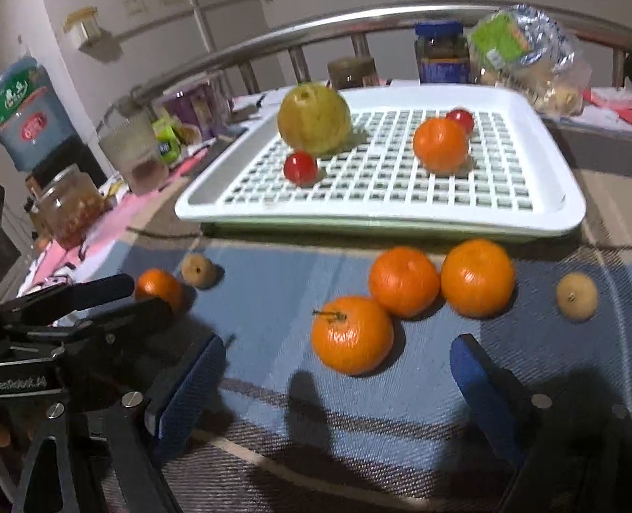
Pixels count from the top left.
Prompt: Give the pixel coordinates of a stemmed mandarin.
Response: (352, 334)

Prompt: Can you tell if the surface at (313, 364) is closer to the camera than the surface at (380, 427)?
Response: no

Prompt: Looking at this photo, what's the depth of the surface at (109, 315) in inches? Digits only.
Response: 5.1

